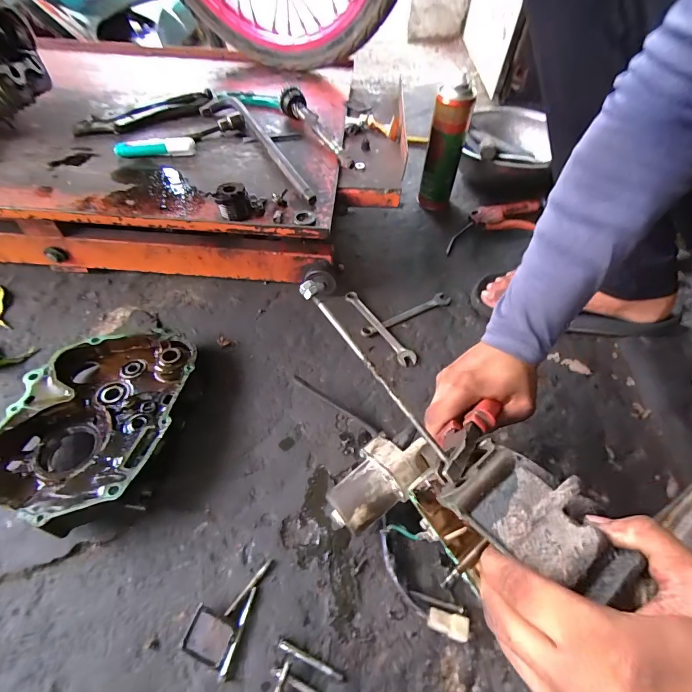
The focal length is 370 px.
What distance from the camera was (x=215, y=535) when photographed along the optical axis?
38.5cm

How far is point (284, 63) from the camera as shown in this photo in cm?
71.9

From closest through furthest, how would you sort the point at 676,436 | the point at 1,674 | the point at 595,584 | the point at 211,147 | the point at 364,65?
the point at 595,584
the point at 1,674
the point at 676,436
the point at 211,147
the point at 364,65

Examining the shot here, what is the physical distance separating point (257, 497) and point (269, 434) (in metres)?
0.08

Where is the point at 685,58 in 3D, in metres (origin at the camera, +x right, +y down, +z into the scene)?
(0.216, -0.183, 0.233)

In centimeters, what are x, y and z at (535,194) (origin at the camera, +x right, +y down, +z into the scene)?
(36.7, -29.2, 70.7)

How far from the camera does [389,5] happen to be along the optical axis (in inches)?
23.05

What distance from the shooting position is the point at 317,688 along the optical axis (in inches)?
12.38

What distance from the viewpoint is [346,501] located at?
34.8cm

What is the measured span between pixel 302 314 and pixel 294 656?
41.1 cm

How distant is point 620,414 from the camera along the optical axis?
0.47 meters

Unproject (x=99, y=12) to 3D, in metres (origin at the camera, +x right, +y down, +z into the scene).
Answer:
(-0.842, -1.138, 1.248)

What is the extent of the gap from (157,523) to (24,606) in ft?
0.41

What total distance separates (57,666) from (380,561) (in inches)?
11.88

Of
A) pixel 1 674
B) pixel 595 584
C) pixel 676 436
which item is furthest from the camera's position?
pixel 676 436

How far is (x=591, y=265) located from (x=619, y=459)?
26.5 cm

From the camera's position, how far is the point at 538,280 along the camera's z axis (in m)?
0.34

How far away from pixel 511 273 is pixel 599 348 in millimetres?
167

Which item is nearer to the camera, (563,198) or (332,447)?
(563,198)

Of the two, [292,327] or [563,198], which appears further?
[292,327]

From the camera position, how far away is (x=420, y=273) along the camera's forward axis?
0.62m

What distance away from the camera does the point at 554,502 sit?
8.43 inches

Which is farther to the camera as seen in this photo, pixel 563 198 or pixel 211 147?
pixel 211 147
